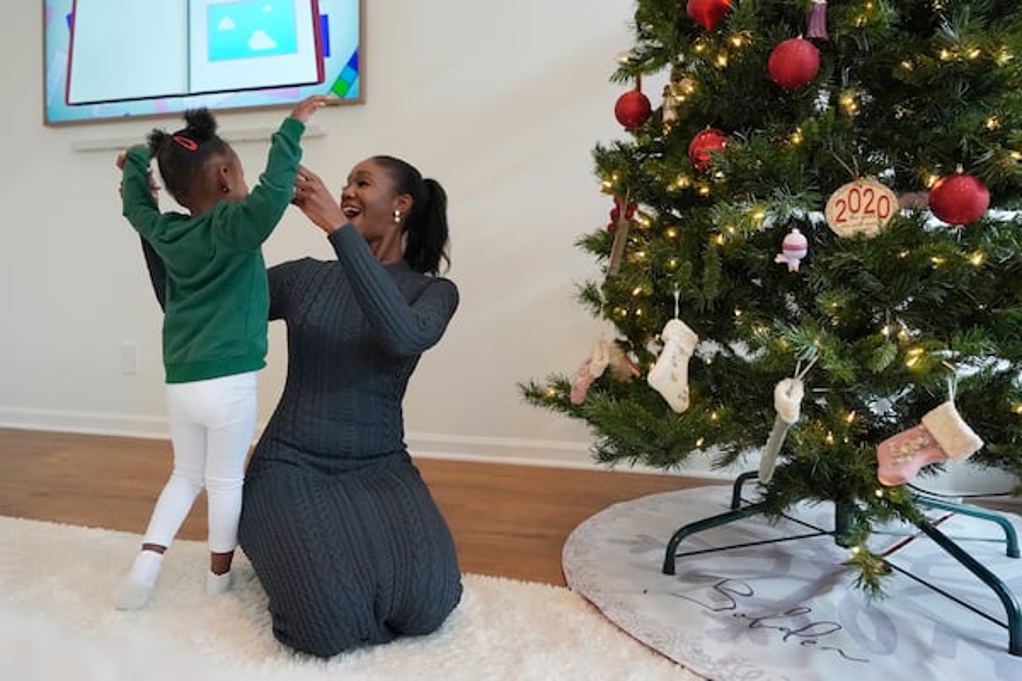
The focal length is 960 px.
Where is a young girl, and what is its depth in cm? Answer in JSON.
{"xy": [206, 322], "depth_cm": 169.9}
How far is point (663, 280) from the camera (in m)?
1.842
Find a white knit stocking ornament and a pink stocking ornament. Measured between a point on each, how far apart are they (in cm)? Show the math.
White knit stocking ornament: at (784, 417), depth ≈ 162.1 cm
Pink stocking ornament: at (925, 445), depth ≈ 159.3 cm
Offset in the image plane ≈ 23.1 cm
Depth offset = 162.1 - 159.3 = 2.8 cm
Straight-line distance = sqrt(offset in the image plane^2 + depth offset^2) = sqrt(23.1^2 + 2.8^2) = 23.3 cm
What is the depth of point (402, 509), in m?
1.730
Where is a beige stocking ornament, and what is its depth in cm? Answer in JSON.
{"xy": [673, 363], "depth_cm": 178.2}
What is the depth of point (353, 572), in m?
1.612
